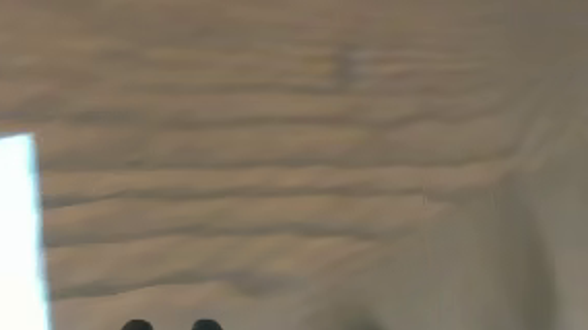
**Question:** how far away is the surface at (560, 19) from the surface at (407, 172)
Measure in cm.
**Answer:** 36.8 centimeters

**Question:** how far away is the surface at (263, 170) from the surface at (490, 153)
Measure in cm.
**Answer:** 25.7 centimeters

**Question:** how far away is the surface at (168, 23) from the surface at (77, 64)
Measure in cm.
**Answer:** 4.2 centimeters

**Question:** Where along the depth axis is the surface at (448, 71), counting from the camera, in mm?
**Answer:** 417 millimeters

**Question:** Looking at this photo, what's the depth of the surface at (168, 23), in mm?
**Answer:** 211 millimeters

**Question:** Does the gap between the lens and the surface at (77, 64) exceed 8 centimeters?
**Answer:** yes

